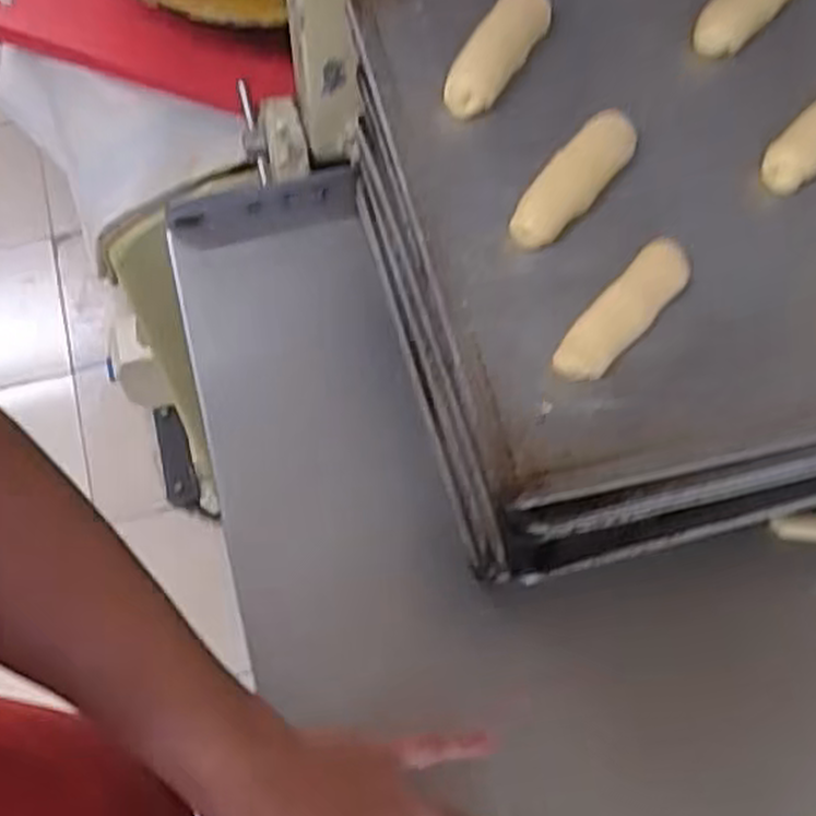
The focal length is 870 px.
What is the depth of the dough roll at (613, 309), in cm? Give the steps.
Opposite edges: (681, 246), (560, 376)
Physical span ≈ 8.8 cm
Span in pixels = √((681 − 560)² + (376 − 246)²) = 178 px
Depth = focal length × physical span ÷ span in pixels = 870 × 8.8 ÷ 178 = 43.0 cm
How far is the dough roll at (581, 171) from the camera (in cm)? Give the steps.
Opposite edges: (627, 116), (517, 245)
Physical span ≈ 8.9 cm
Span in pixels = √((627 − 517)² + (245 − 116)²) = 170 px
Depth = focal length × physical span ÷ span in pixels = 870 × 8.9 ÷ 170 = 45.5 cm
